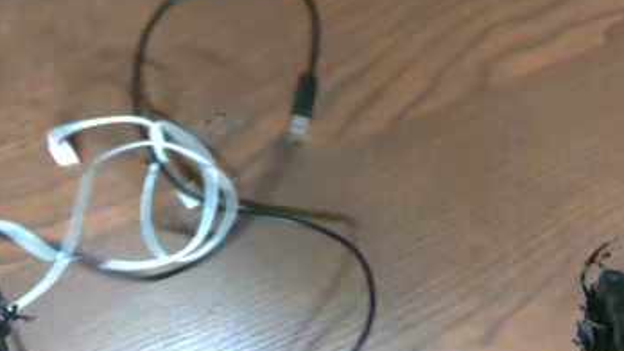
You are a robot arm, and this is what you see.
Depth to the spot at pixel [598, 113], please.
[A] 45.8 centimeters [B] 78.4 centimeters [C] 134.2 centimeters [D] 229.7 centimeters
[A]

At what distance from the camera does the spot at pixel [488, 255] appear?
[A] 22.6 centimeters [B] 45.3 centimeters
[B]

How far is the spot at pixel [603, 99] from the spot at pixel [352, 219]?
[A] 10.0 centimeters [B] 46.6 centimeters [C] 21.6 centimeters
[C]

i need the depth for the spot at pixel [490, 65]
[A] 44.8 centimeters [B] 30.7 centimeters
[A]

Depth to the spot at pixel [572, 45], please.
[A] 45.4 centimeters [B] 64.1 centimeters [C] 32.1 centimeters
[A]

depth of the spot at pixel [352, 219]
[A] 10.0 centimeters [B] 21.1 centimeters [C] 44.2 centimeters
[C]

